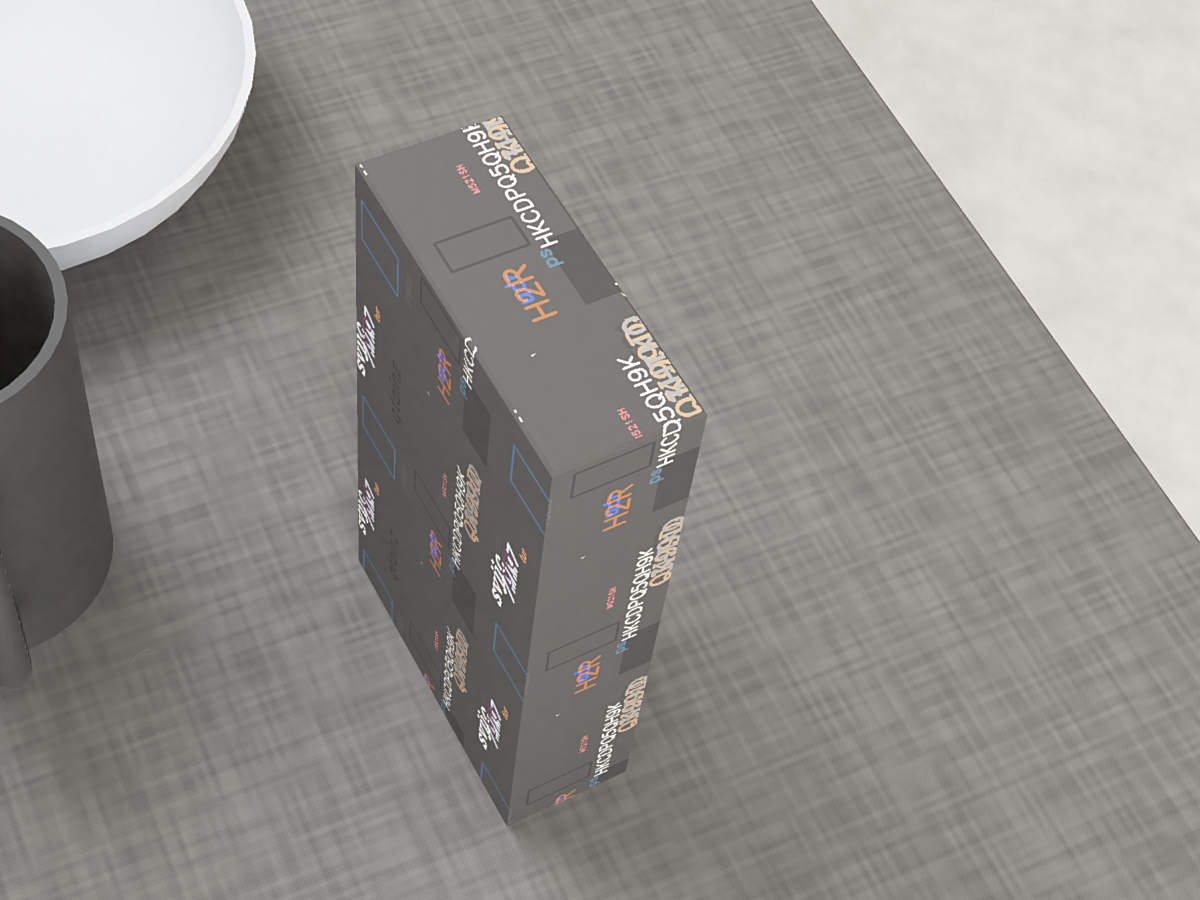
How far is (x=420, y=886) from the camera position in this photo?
21.19 inches

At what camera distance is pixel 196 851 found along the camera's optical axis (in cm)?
53.8

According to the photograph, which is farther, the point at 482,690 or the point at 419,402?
the point at 482,690

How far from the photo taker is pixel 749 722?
57.5 cm

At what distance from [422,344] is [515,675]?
8.5cm

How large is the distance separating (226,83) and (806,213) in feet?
0.64

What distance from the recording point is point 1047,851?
0.56 m

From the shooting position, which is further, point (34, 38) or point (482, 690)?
point (34, 38)

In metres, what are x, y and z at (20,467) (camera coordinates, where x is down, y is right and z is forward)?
(0.004, -0.143, 0.505)

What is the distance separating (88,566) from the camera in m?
0.56

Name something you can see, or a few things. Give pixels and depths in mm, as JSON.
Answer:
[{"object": "box", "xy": [513, 461], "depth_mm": 431}]

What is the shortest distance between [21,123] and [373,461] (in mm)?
218

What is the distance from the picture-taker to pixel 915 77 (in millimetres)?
1774

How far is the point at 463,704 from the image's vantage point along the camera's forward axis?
1.783 feet

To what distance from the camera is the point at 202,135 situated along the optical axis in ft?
2.15

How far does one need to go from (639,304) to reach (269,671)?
0.17 meters

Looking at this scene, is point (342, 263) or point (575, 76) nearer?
point (342, 263)

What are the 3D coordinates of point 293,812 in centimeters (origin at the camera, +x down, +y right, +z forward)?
(9.7, -8.2, 54.7)
